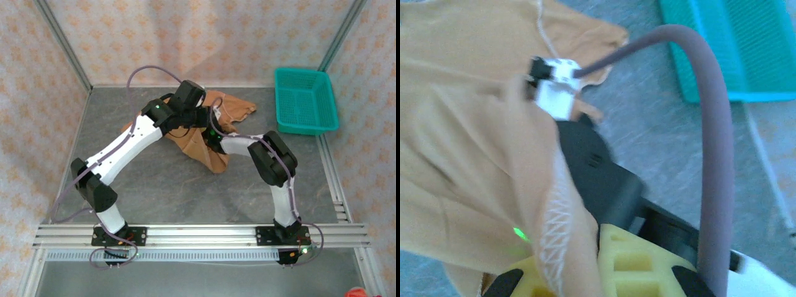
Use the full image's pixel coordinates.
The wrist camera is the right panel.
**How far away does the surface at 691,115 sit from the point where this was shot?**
Depth: 48.9 cm.

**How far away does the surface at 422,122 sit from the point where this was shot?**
Depth: 19.4 cm.

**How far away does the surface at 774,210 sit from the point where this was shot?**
Depth: 51.7 cm.

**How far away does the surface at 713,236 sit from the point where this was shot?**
Depth: 6.5 cm.

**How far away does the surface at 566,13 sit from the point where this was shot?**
Depth: 43.4 cm.

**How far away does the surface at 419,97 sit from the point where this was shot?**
Depth: 32.1 cm.

